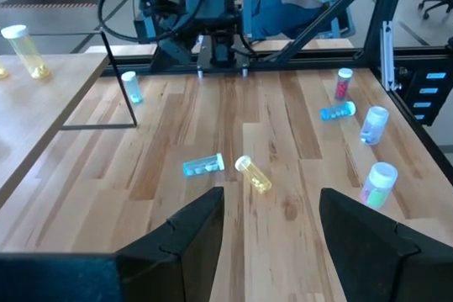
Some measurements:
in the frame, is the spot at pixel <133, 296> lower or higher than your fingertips Lower.
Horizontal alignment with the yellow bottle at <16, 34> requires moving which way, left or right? Left.
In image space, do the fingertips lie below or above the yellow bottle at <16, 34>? Below.
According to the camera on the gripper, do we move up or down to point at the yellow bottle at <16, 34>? Up.
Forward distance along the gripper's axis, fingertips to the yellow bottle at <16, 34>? 0.264 meters.
